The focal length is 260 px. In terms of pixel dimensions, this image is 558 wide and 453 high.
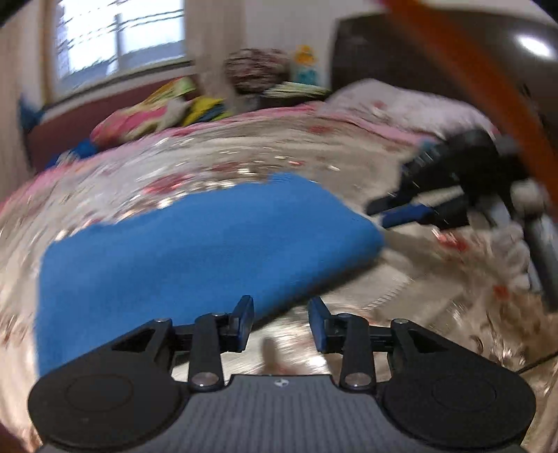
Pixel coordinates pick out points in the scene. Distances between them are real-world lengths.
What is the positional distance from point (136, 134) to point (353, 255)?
65.11 inches

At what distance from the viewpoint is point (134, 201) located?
413 mm

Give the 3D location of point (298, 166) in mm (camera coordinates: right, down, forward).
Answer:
(34, -151, 506)

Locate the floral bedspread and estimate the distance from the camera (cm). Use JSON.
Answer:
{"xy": [195, 164], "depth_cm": 55.0}

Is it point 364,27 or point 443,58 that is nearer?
point 443,58

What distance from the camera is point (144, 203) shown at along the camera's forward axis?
15.79 inches

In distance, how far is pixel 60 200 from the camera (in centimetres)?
44.7

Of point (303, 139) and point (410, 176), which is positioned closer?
point (410, 176)

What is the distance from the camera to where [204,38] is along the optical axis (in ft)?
5.150

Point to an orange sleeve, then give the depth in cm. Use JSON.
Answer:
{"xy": [464, 77], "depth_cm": 71.6}

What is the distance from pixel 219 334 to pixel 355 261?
16.8cm

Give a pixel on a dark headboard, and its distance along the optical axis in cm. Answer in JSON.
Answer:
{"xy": [401, 45], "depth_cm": 91.3}

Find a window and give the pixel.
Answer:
(119,35)

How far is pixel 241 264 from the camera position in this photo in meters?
0.213

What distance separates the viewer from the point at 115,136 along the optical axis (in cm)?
134.6

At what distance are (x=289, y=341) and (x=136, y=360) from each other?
13.5 centimetres

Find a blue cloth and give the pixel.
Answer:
(181, 254)

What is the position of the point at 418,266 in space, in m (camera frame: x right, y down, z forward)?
(0.139, 0.025, 0.240)

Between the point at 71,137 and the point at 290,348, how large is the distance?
2.252 m

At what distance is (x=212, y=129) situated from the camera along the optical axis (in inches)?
35.87

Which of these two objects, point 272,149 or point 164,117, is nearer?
point 272,149

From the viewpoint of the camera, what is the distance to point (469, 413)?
3.8cm
